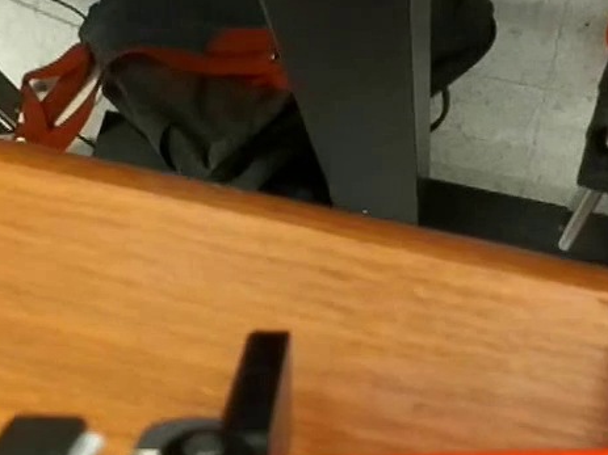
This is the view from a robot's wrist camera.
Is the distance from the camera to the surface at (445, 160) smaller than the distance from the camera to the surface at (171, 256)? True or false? false
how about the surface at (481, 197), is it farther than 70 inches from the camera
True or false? false
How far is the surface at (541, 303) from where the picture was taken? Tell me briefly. 7.3 inches.
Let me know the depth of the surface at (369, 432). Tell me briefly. 7.2 inches, roughly.
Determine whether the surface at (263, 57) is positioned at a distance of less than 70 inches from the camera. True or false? true
